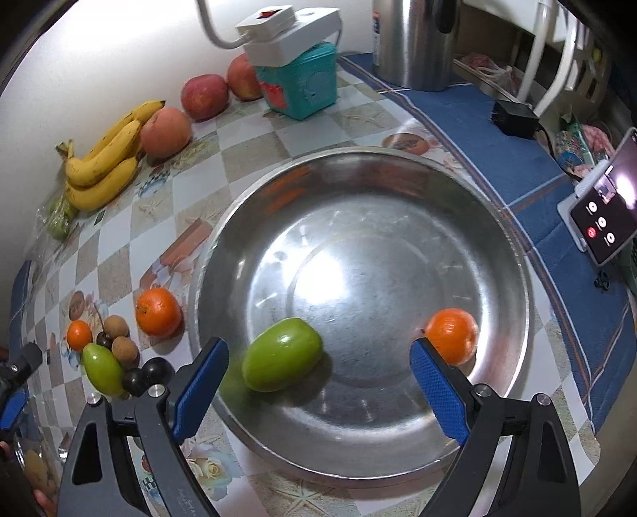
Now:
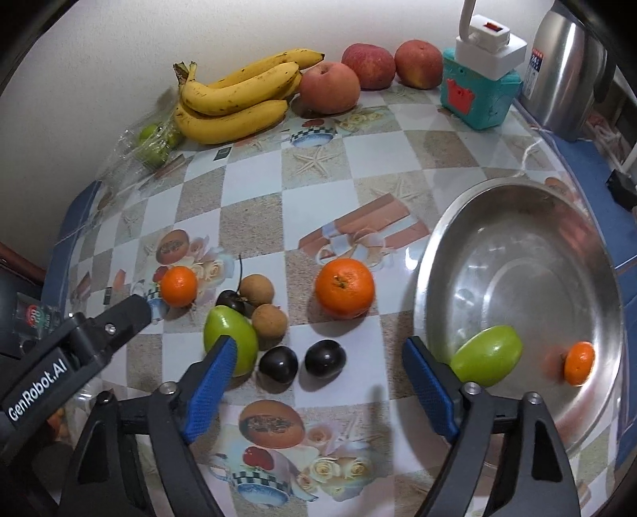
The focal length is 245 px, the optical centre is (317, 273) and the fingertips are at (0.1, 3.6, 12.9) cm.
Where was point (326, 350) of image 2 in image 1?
[152, 365]
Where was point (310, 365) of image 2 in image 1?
[145, 378]
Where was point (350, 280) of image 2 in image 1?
[148, 306]
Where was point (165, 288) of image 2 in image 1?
[69, 339]
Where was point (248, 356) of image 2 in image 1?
[114, 378]
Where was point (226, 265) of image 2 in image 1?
[104, 312]
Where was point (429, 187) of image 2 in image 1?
[232, 199]
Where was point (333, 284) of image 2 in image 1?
[139, 313]
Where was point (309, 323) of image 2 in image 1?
[151, 346]
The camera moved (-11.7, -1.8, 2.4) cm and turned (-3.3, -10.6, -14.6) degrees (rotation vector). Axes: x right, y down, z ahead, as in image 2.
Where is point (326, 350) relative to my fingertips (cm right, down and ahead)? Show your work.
In image 1: (152, 365)
Lens distortion: too large to triangulate
Depth ≈ 14.5 cm
Right of the camera ≈ 0.6 cm
Down from the camera ≈ 4.7 cm
Offset = (right, down, depth) - fingertips = (0.6, 4.7, 14.5) - (0.1, 3.6, 12.9) = (0.5, 1.1, 1.6) cm
Is that point where the fingertips would close? maybe
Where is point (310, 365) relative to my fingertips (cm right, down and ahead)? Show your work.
In image 1: (145, 378)
Lens distortion: too large to triangulate
Depth ≈ 14.7 cm
Right of the camera ≈ -0.4 cm
Down from the camera ≈ 5.8 cm
Offset = (right, down, depth) - fingertips = (-0.4, 5.8, 14.7) - (0.1, 3.6, 12.9) = (-0.5, 2.2, 1.8) cm
Is that point where the fingertips would close? no
